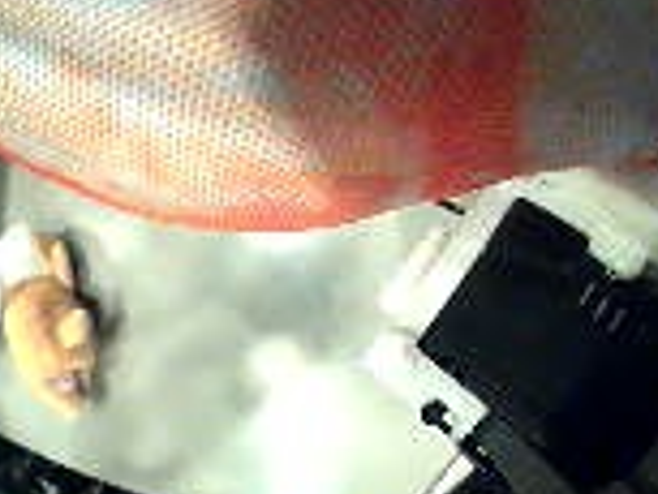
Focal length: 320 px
what is distance of point [144, 332] to the camera
(a) 14.2 cm
(b) 27.1 cm
-> b
How far does point [264, 294] sit from point [75, 354]?
(a) 19.1 cm
(b) 41.7 cm
-> a
From where the camera sits, does point [70, 448] lie nearer than point [264, 294]?
(a) Yes
(b) No
-> b
